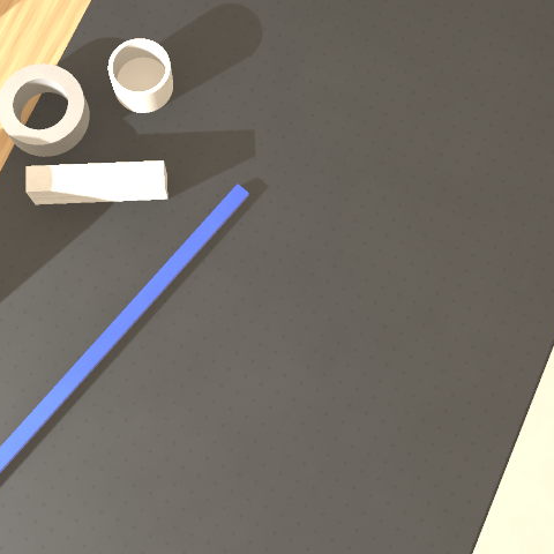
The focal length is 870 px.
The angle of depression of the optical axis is 77 deg.
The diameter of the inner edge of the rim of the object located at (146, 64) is 3.1 cm.
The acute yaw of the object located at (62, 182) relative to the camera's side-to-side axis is 3 deg.
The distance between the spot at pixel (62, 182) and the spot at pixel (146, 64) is 9.4 cm.
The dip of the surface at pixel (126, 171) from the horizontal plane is 0 deg.
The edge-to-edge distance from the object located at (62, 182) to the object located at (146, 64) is 4.0 cm.
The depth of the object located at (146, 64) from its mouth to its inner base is 1.8 cm.
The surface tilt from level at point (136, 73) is 0 deg.
